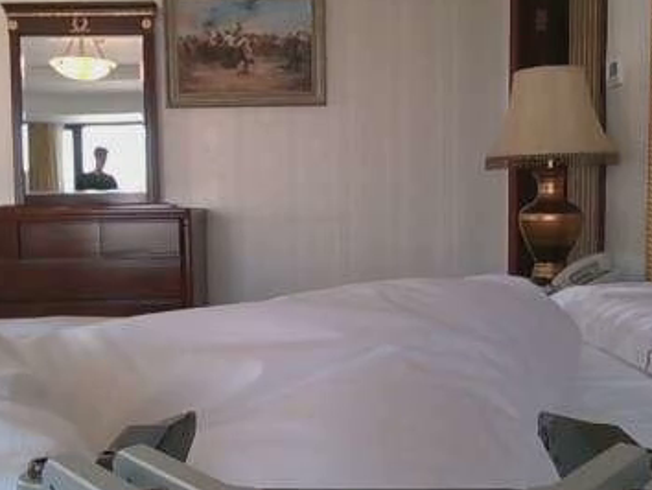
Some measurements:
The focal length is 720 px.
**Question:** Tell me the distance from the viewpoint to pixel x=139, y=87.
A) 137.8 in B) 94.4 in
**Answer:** A) 137.8 in

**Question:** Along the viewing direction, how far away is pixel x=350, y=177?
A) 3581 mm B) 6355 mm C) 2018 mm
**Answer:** A) 3581 mm

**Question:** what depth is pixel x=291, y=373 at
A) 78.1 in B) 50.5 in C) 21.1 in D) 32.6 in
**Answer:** C) 21.1 in

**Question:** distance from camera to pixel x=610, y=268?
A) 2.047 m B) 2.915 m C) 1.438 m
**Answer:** A) 2.047 m

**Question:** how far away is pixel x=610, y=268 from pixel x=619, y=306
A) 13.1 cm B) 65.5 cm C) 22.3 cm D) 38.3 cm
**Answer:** B) 65.5 cm

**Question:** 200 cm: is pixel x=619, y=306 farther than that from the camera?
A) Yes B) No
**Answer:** B) No

